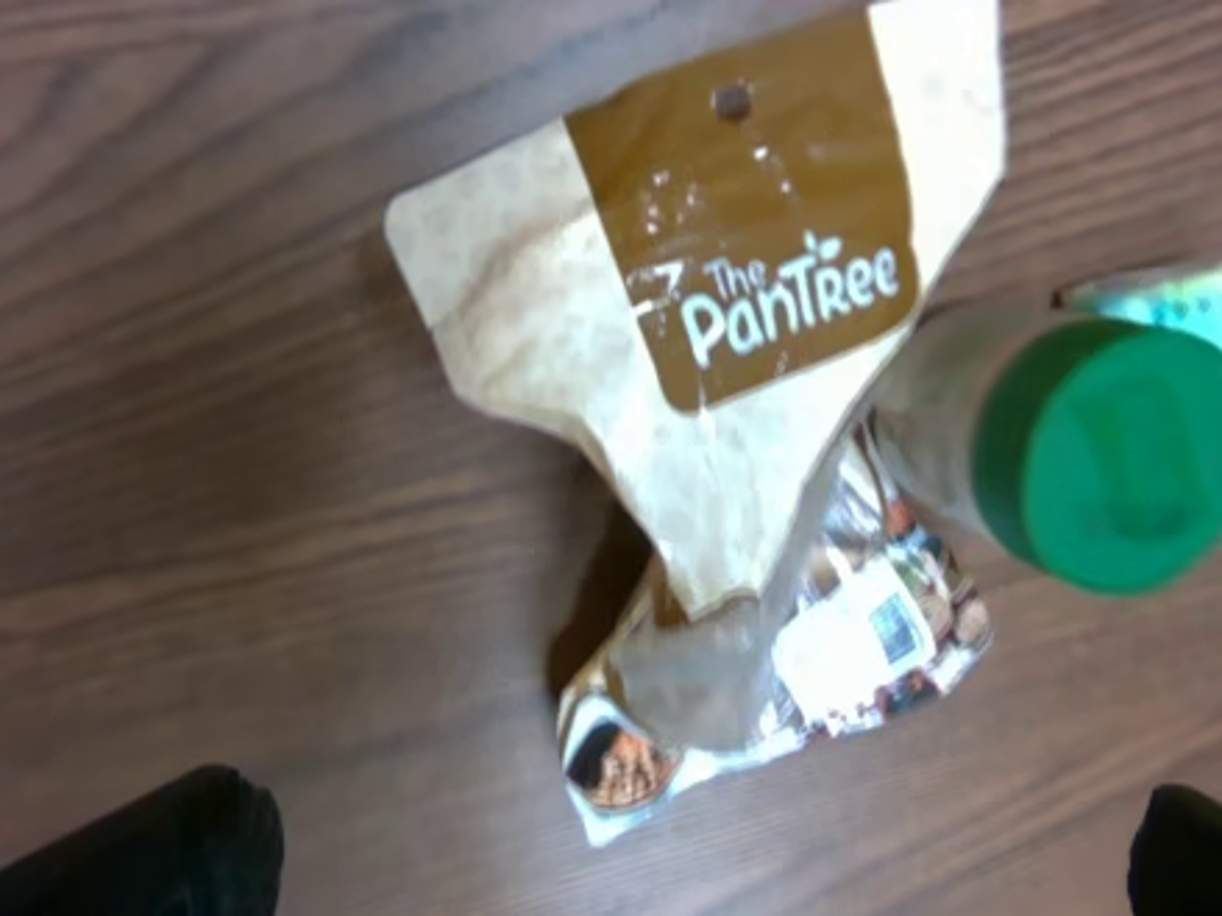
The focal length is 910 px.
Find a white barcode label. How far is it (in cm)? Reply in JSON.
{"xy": [855, 638], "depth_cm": 27.5}
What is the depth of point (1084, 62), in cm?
27.1
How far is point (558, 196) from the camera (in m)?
0.181
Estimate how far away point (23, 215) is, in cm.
21.7
